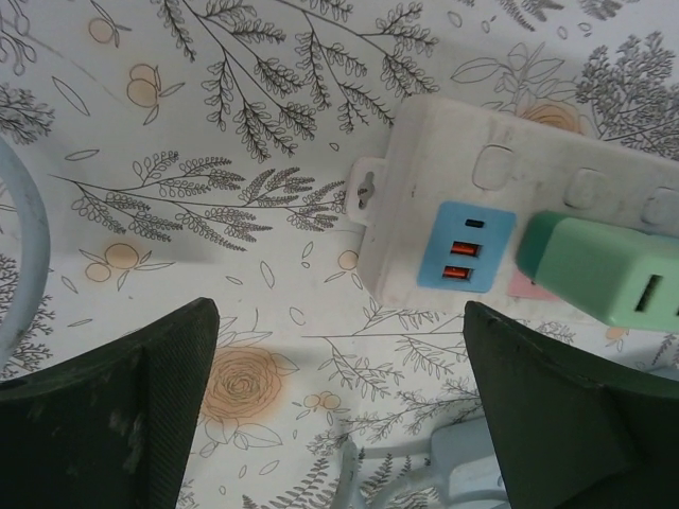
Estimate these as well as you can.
Depth estimate for the white socket strip @ [456, 139], please. Report lengths in cm. Tell me briefly. -> It's 13.9cm away.
How far does the worktop @ [213, 106] lie from the point of view of this shot in cm? Tell me briefly. -> Its depth is about 14.5cm.
Depth to the point at [421, 432], please. Report lengths in cm. Tell me briefly. -> Depth: 23.3cm.
Is the point at [559, 402] less than 5.3cm away from where the picture was taken? Write 1 for yes and 0 for no. -> 0
what depth is the point at [330, 285] at
Report lengths in cm. Tell me briefly. -> It's roughly 18.4cm from the lens.
